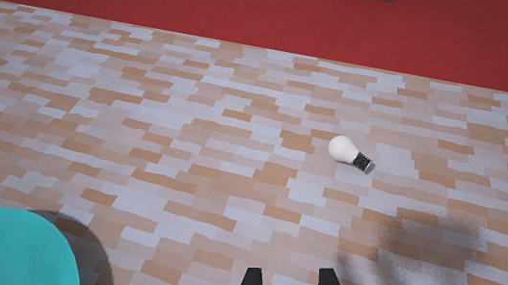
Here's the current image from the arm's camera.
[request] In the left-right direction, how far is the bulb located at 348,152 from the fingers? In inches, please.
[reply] Relative to the jaws, the side-to-side position of the bulb located at 348,152 is 2.0 in right.
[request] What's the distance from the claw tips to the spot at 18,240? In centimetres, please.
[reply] The distance from the fingertips to the spot at 18,240 is 24.0 cm.
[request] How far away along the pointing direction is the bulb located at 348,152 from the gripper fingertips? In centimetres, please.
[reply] Measured along the approach axis, the fingertips are short of the bulb located at 348,152 by 13.6 cm.
